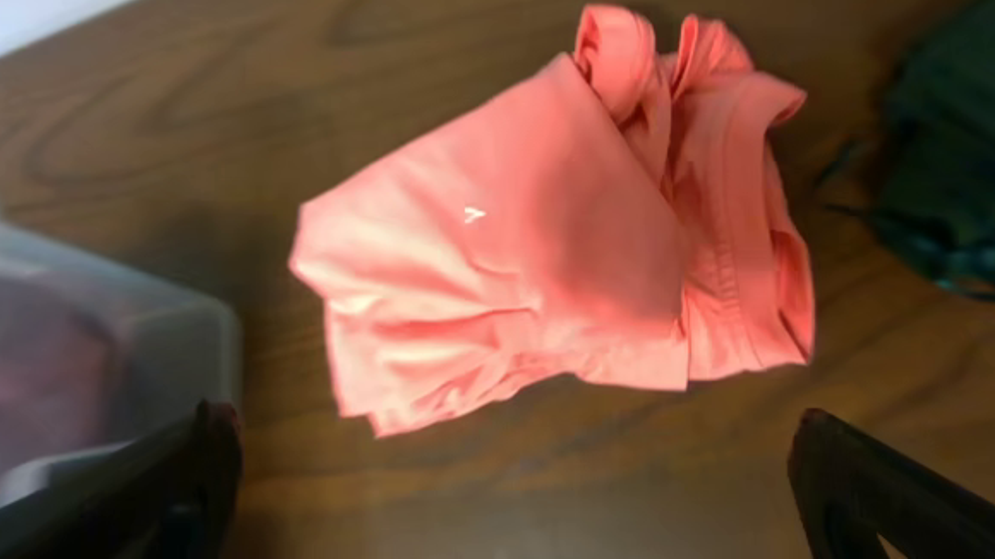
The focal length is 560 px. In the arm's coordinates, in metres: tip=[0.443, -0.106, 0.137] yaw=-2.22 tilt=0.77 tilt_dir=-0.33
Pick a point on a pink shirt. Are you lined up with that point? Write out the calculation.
Pink shirt: at (566, 240)
Where the gripper would land if it went straight down: (619, 431)
Offset right in the picture ≈ -0.010 m
Offset up in the picture ≈ 0.068 m
Picture right, in the arm's axes = (cos(yaw), sin(yaw)) = (cos(-2.22), sin(-2.22)) = (-0.605, -0.797)
Picture up, in the arm's axes = (-sin(yaw), cos(yaw)) = (0.797, -0.605)
Move = offset right · picture right + offset up · picture up = -0.010 · (-0.605, -0.797) + 0.068 · (0.797, -0.605) = (0.060, -0.033) m
Target = tip + move = (0.443, -0.106) + (0.060, -0.033) = (0.503, -0.139) m
Distance to move = √(0.060² + (-0.033)²) = 0.068 m
Lined up (within 0.02 m)? 0.068 ≥ 0.02, so no
